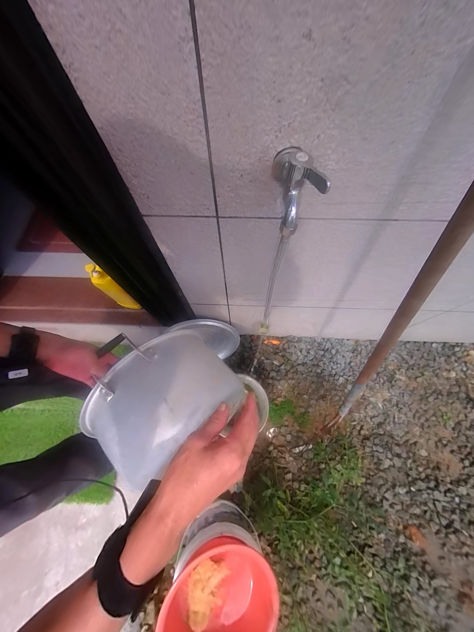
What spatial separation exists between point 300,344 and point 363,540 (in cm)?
86.2

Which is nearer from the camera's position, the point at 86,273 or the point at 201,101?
the point at 201,101

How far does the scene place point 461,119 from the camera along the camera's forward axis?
0.242 m

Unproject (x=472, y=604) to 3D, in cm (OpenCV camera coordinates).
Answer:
(92.6, 113.6, 80.6)

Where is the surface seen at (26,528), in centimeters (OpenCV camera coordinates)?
(-79.5, 80.5, 77.6)

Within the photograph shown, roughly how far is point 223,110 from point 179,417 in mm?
483

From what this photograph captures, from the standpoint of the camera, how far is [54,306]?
103.8 centimetres

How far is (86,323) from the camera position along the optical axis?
1002 mm

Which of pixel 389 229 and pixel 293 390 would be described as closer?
pixel 389 229

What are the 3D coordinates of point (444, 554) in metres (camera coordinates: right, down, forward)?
(0.869, 1.001, 0.860)

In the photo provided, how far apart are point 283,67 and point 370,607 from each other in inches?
62.63

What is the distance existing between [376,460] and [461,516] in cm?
38.4

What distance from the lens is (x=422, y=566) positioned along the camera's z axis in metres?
0.841

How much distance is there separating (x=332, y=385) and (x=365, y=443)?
0.976 ft

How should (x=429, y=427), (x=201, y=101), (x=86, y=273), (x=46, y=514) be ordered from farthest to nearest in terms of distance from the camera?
(x=86, y=273), (x=429, y=427), (x=46, y=514), (x=201, y=101)

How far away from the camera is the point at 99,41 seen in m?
0.203

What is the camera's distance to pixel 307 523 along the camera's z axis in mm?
873

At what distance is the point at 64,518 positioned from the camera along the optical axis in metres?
0.798

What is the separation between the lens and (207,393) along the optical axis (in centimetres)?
44.1

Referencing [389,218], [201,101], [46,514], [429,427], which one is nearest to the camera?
[201,101]

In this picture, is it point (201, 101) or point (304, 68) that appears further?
point (201, 101)

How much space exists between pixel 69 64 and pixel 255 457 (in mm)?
1272

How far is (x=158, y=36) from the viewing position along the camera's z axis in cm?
19.7
